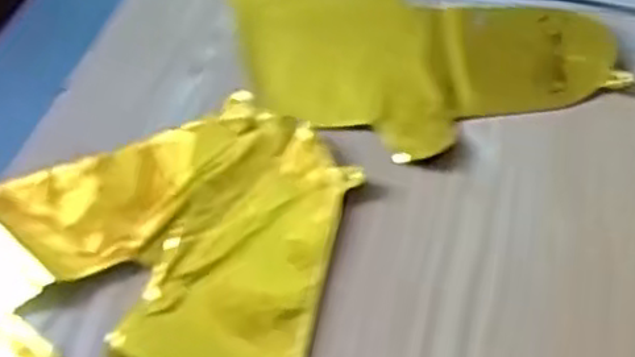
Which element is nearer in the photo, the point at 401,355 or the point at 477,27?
the point at 401,355

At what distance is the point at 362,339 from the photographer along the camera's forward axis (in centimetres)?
45.6

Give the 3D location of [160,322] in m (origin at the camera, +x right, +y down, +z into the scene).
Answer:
(-0.082, 0.075, 0.479)

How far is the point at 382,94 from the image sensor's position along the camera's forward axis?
0.581 m

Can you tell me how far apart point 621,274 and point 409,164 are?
0.484 feet

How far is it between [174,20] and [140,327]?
0.885ft

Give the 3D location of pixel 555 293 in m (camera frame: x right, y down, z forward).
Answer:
(0.127, 0.062, 0.451)

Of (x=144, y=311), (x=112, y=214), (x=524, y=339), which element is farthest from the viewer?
(x=112, y=214)

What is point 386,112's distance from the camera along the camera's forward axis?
1.857 feet

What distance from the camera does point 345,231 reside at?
50.5 cm

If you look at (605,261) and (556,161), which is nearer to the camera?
(605,261)

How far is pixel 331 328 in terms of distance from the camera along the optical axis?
46.4 cm

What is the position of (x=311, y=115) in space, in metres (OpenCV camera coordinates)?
(-0.004, -0.042, 0.574)

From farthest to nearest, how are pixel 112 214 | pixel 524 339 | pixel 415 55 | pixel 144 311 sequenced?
1. pixel 415 55
2. pixel 112 214
3. pixel 144 311
4. pixel 524 339

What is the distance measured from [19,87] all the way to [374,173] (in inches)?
14.33

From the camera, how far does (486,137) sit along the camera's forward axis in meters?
0.535

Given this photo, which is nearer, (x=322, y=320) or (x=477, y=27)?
(x=322, y=320)

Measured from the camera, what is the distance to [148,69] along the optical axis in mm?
649

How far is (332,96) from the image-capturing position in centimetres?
58.6

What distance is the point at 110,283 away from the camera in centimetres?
50.7

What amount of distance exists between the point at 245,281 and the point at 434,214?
0.113 m

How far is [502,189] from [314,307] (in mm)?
132
